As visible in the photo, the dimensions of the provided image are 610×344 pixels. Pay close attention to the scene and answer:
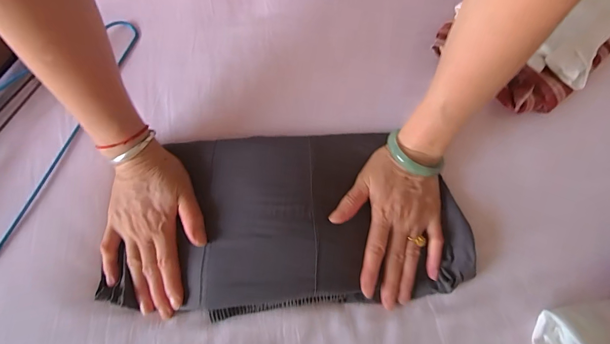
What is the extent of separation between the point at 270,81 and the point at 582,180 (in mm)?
399

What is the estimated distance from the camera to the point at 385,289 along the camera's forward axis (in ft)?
1.110

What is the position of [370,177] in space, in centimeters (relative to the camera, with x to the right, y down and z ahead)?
(7.1, 0.6, 35.3)

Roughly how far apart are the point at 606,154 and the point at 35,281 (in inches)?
26.41

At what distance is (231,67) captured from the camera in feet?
1.358

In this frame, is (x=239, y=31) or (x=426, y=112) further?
(x=239, y=31)

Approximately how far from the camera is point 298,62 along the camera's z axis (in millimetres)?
420

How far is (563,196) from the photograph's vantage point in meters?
0.387

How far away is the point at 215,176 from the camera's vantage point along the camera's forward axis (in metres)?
0.358

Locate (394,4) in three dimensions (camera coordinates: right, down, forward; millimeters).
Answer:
(119, -222, 431)

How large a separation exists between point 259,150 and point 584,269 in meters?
0.380

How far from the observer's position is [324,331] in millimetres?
334

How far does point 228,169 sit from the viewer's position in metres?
0.363

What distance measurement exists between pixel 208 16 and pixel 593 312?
0.559m

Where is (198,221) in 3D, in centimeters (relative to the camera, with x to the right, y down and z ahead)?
(-10.8, 5.1, 33.0)

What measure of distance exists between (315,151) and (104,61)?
0.218 metres

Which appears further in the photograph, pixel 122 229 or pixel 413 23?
pixel 413 23

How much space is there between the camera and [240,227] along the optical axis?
0.337 m

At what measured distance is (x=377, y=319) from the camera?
335 millimetres

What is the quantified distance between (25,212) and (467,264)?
47.8 centimetres

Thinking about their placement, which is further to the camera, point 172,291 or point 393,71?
point 393,71
